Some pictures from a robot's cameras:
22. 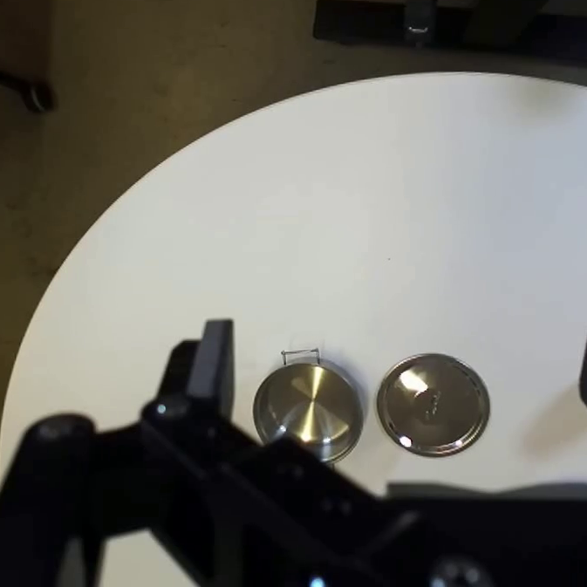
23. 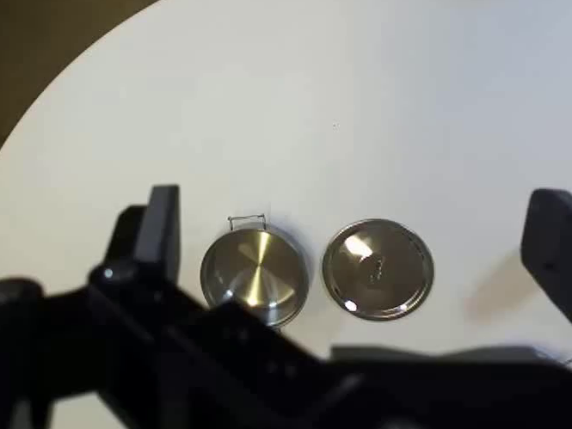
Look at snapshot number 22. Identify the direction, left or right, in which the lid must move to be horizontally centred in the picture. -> Left.
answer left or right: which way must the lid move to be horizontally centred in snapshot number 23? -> Left.
